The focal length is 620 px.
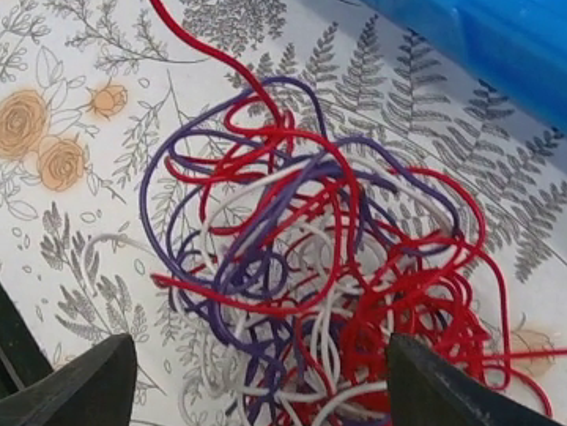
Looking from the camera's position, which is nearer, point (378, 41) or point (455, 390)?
point (455, 390)

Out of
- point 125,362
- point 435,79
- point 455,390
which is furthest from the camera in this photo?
point 435,79

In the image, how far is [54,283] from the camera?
11.31 inches

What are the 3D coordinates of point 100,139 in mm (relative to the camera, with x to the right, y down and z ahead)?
(-89, -35, 303)

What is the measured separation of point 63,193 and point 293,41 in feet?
0.43

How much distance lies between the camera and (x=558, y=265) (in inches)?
8.65

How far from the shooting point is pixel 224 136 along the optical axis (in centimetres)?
27.2

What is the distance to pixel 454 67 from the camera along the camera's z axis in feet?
0.84

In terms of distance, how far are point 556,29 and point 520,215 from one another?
0.225 feet

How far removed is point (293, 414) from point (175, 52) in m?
0.18

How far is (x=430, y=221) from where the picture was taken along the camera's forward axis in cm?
23.9

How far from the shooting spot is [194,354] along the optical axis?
0.25 metres

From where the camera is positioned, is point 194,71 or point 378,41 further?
point 194,71

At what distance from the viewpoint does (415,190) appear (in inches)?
9.61

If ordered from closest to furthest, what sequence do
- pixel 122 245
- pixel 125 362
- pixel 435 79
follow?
pixel 125 362 → pixel 435 79 → pixel 122 245

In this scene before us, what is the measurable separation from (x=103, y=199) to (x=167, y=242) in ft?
0.15

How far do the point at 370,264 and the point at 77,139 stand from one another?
16.6 cm

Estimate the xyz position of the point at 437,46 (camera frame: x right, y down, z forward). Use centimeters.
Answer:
(5.7, -6.1, 23.8)

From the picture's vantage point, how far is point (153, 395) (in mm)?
254

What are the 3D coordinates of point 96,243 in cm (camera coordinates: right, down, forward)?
(-8.7, 1.4, 28.6)

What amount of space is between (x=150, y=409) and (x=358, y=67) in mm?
169

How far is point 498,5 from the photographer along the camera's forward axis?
0.643ft

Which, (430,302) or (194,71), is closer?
(430,302)
